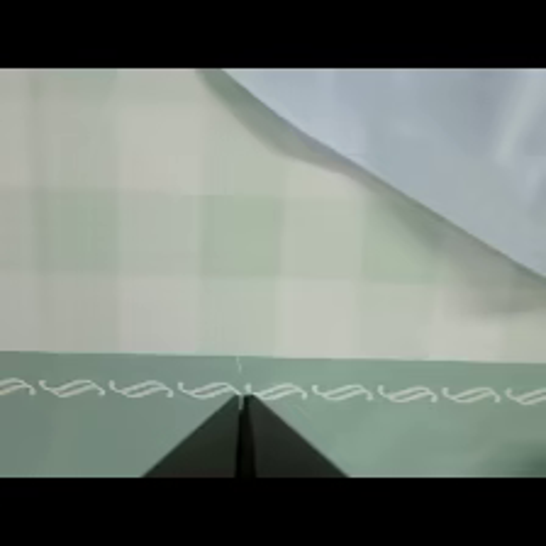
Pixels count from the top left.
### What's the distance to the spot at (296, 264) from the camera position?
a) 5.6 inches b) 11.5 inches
b

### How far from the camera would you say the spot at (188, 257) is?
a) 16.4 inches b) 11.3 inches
b

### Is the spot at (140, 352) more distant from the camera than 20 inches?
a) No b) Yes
a

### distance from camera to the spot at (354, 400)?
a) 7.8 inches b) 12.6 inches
b

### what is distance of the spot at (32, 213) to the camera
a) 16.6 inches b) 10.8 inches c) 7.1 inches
b

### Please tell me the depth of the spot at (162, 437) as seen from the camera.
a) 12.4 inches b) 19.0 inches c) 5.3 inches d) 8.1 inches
a

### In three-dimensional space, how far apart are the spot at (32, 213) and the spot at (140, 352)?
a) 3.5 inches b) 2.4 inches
a

